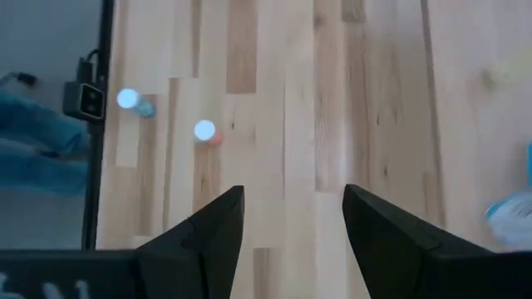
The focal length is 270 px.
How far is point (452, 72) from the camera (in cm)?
40.3
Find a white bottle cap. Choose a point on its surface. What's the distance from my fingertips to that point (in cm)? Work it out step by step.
Where the fingertips would meet: pixel (294, 197), depth ≈ 10.9 cm
White bottle cap: pixel (128, 99), depth ≈ 35.1 cm
Ahead = object depth − fingertip depth = 35.1 − 10.9 = 24.2 cm
Right of the fingertips ≈ -19.5 cm
Down from the fingertips ≈ -8.7 cm
Total distance = √(ahead² + right² + down²) = √(24.2² + (-19.5)² + (-8.7)²) = 32.3 cm
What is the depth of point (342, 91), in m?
0.41
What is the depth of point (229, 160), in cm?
39.9
